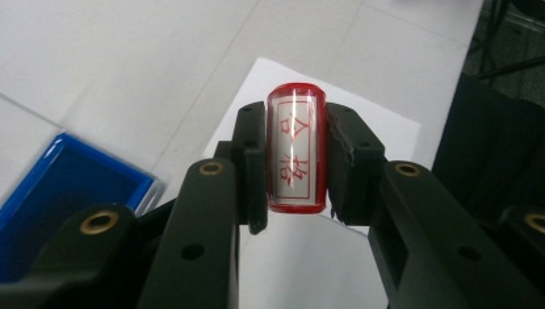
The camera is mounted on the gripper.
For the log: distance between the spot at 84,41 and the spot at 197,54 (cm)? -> Around 10.4 cm.
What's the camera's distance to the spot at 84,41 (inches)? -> Close to 10.2 in.
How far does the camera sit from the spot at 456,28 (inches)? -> 10.7 in.
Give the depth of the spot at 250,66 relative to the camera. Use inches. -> I'd say 10.0 in.
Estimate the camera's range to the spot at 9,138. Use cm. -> 23.0 cm or so.
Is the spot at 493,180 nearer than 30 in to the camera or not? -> Yes
